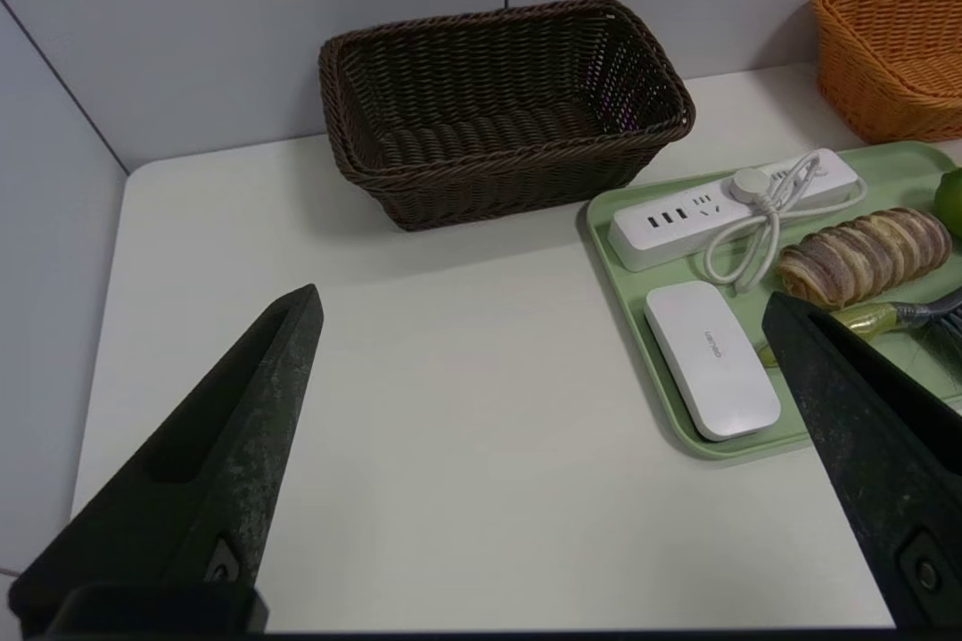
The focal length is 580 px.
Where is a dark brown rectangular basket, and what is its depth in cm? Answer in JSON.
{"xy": [506, 110], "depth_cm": 60.1}
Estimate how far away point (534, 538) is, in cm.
38.1
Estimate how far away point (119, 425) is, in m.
0.429
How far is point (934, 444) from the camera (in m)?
0.084
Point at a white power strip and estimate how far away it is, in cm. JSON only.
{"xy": [665, 228], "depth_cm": 48.6}
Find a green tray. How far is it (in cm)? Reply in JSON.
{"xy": [903, 168], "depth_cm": 56.9}
